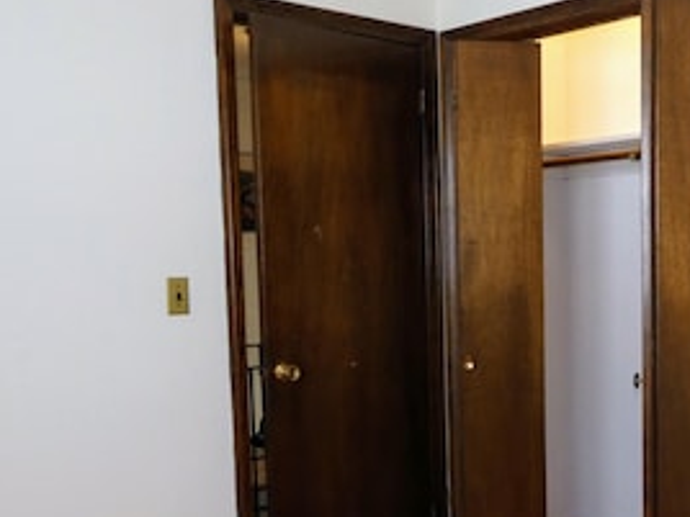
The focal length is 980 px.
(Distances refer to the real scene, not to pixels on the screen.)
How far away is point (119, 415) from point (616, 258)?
6.50ft

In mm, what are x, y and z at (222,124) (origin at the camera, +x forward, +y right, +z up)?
(3221, -369, 411)

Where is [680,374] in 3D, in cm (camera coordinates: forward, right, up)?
(270, 96, -33)

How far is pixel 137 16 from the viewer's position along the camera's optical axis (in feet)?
10.1

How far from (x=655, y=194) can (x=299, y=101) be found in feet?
4.03

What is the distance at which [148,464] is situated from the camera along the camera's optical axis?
3.03 m

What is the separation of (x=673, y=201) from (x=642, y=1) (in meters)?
0.57

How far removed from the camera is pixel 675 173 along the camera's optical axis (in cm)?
268

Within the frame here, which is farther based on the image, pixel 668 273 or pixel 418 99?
pixel 418 99

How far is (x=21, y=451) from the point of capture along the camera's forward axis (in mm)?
2814

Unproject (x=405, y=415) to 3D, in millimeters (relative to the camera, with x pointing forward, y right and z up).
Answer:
(3573, 224, -576)

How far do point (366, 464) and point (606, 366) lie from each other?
1.11 metres

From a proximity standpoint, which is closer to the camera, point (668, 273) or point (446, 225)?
point (668, 273)

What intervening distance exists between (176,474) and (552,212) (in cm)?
187

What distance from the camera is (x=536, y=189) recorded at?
3.41 m

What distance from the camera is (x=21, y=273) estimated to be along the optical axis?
283cm

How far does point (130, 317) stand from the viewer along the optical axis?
301 cm

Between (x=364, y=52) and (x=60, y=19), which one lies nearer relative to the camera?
(x=60, y=19)

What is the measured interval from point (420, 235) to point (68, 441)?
1438 millimetres

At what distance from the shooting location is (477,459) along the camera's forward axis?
3.32 meters

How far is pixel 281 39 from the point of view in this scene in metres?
3.29
